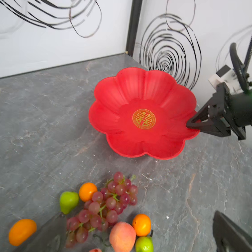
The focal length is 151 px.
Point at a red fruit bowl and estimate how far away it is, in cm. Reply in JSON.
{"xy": [135, 89], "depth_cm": 41.3}
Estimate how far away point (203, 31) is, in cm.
50.5
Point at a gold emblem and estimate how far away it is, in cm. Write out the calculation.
Pixel: (144, 118)
Endpoints: (132, 119), (155, 119)
Size in pixels = 155 - 132 = 23 px
True size ≈ 6.0 cm
Distance from the camera = focal length · true size / size in pixels = 151 · 6.0 / 23 = 39.4 cm
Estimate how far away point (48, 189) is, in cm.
28.1
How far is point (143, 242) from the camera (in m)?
0.241
